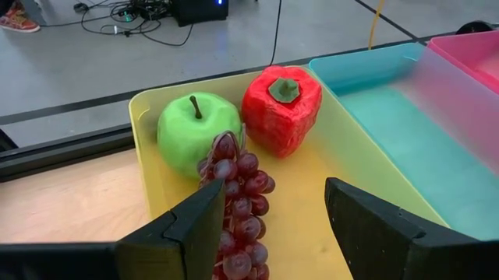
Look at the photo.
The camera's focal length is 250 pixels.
how much further does the gripper need to advance to be level with the red pepper at [281, 109]
I need it in inches. Use a full sentence.

The approach depth from the fingertips to the red pepper at [281, 109] is about 4.8 in.

How far in front of the tool tip does the green apple at [191, 133] sit along the approach axis, ignoring sideways offset? I need it in inches. Use a full sentence.

The gripper's remaining advance to be level with the green apple at [191, 133] is 3.5 in.

How far is the red pepper at [281, 109] from the tool's pointing line, up or down, in the wrist camera image? I need it in inches. Use a full sentence.

For the arm to point straight at the red pepper at [281, 109], its up/down shift in the gripper's own frame is 0.3 in up.

The green apple at [191, 133] is to the right of the end effector, true? Write 1 for yes and 0 for no.

0

Left of the end effector or right of it, where's the red pepper at [281, 109]? Use a full sentence.

To line up with the red pepper at [281, 109], the gripper must shift right.

